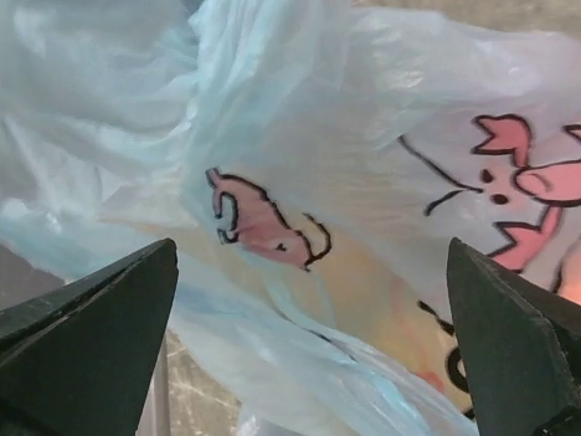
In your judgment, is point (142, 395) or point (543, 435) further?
point (142, 395)

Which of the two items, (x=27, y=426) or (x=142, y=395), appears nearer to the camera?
(x=27, y=426)

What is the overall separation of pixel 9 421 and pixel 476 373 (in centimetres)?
9.7

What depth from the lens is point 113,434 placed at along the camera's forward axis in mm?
113

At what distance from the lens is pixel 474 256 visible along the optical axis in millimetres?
125

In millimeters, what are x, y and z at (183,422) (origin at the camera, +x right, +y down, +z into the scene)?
(-74, 141, 350)

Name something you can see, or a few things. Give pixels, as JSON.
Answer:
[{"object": "bag", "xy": [329, 145]}]

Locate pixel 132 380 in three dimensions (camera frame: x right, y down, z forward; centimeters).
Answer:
(-3.8, 3.9, 12.3)

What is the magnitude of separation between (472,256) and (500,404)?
0.038 metres

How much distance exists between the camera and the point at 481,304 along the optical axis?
4.48 inches

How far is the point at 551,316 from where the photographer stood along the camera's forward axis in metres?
0.086

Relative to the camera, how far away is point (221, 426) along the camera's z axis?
33.5 cm

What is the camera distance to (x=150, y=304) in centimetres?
13.3

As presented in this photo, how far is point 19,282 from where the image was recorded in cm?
44.9

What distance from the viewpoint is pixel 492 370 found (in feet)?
0.350

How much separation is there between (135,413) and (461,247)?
0.096 meters

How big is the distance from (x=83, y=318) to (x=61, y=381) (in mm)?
12
